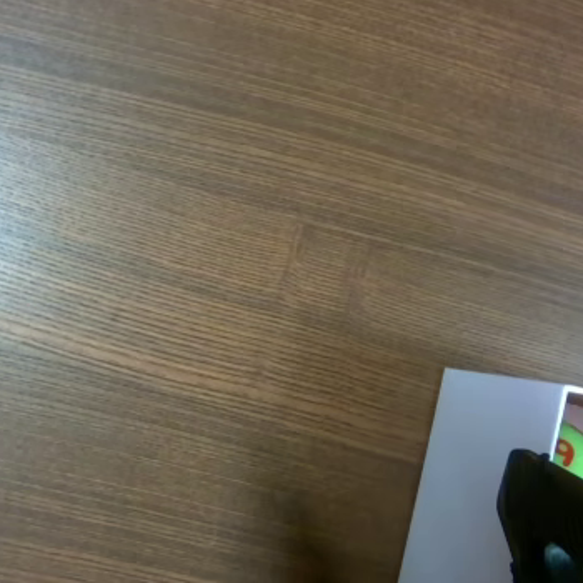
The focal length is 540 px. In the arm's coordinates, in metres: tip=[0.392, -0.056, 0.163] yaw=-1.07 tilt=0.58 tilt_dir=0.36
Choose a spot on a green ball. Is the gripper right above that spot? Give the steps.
Green ball: pixel (578, 455)
Going straight down, the gripper lands at: (208, 393)
Offset right in the picture ≈ 0.150 m
Offset up in the picture ≈ -0.021 m
Picture right, in the arm's axes = (cos(yaw), sin(yaw)) = (cos(-1.07), sin(-1.07)) = (0.480, -0.877)
Picture up, in the arm's axes = (-sin(yaw), cos(yaw)) = (0.877, 0.480)
Move = offset right * picture right + offset up * picture up = 0.150 * (0.480, -0.877) + (-0.021) * (0.877, 0.480) = (0.054, -0.142) m
Goal = tip + move = (0.392, -0.056) + (0.054, -0.142) = (0.446, -0.198) m
Length of the move = sqrt(0.054^2 + (-0.142)^2) = 0.152 m
Lined up (within 0.02 m)? 0.152 >= 0.02, so no
